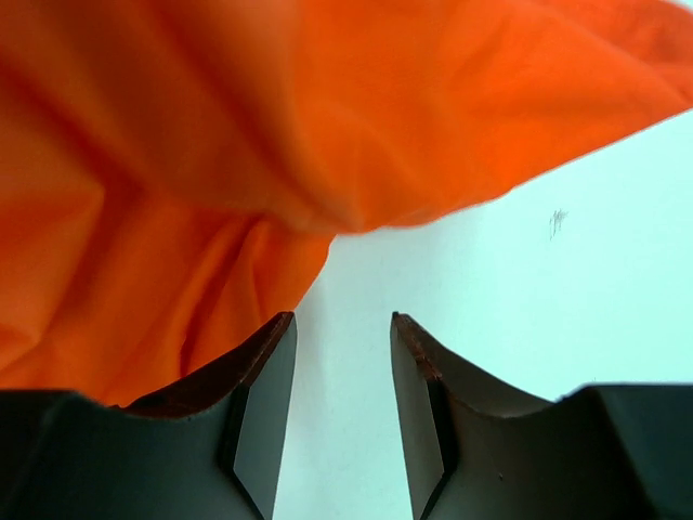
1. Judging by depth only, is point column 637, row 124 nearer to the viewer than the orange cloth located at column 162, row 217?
no
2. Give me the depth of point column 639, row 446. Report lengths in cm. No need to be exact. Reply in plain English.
The distance from the camera to point column 639, row 446 is 3cm.
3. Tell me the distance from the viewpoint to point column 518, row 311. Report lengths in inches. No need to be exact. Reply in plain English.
Measured from the camera, point column 518, row 311 is 11in away.
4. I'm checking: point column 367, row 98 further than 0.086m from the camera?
yes
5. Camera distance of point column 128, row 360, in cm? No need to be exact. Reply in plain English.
The camera is separated from point column 128, row 360 by 19cm.
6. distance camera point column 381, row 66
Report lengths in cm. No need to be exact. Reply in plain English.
The z-distance from the camera to point column 381, row 66 is 19cm.
